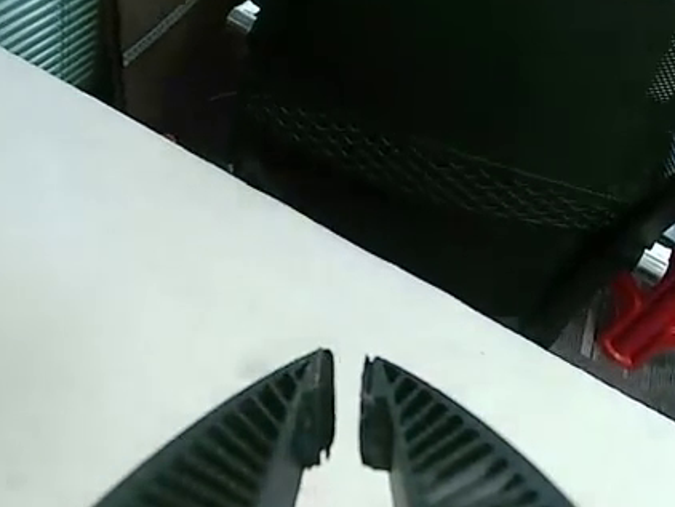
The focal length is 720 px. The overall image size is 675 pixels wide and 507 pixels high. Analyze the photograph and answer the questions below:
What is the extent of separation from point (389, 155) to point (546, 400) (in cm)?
32.4

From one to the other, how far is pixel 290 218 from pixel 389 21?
0.188 metres

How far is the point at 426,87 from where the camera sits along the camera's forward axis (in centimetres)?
58.4

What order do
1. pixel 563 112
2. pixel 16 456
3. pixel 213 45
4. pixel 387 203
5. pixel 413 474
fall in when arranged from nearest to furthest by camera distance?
pixel 413 474, pixel 16 456, pixel 563 112, pixel 387 203, pixel 213 45

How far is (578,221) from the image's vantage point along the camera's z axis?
667 millimetres

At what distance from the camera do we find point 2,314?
0.355 meters

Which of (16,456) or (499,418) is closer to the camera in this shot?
(16,456)

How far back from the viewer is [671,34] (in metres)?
0.457

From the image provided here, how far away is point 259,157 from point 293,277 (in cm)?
33.5

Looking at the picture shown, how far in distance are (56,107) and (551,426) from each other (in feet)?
1.138

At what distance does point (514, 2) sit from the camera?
47.1cm

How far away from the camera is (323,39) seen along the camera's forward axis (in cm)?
59.5

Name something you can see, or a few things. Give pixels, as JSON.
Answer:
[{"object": "dark mesh chair", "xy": [525, 117]}]

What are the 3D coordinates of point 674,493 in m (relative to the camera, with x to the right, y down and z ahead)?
(0.191, 0.136, 0.398)

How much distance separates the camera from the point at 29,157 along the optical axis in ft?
1.372

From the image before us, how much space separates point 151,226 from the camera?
41.2 cm

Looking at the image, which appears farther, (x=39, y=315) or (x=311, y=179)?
(x=311, y=179)

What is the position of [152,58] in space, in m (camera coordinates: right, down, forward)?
(-0.318, -0.337, 1.275)
